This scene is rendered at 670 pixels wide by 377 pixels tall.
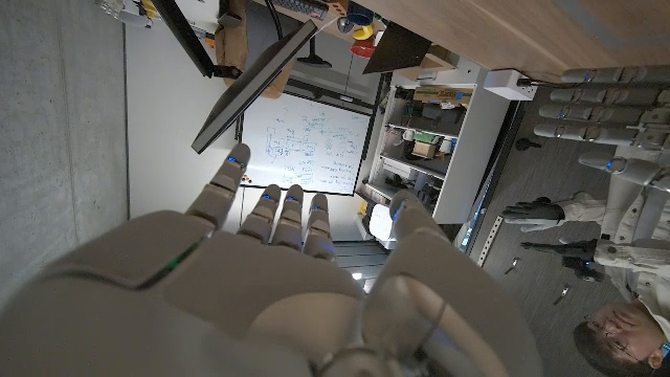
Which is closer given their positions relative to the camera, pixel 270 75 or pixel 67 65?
pixel 270 75

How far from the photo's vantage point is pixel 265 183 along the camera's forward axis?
2.052 m

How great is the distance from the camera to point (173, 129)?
1.906 m

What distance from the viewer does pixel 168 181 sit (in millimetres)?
1991

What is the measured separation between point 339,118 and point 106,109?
1.643 metres

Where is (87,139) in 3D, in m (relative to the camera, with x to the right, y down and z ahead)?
(-1.322, -0.273, 1.263)

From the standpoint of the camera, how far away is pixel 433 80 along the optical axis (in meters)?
1.804

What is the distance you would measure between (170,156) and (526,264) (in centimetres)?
286.5

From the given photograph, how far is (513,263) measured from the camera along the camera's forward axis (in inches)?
68.06

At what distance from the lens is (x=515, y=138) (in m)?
1.765

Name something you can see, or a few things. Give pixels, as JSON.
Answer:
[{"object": "person", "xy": [628, 325]}]

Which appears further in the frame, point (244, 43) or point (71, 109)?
point (244, 43)

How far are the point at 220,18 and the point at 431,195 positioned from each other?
1911mm

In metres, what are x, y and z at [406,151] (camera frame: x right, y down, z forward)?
(0.772, -0.400, 2.344)

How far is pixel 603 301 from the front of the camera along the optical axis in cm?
133.4

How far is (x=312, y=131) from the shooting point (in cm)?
206.1

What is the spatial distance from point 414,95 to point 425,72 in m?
0.201
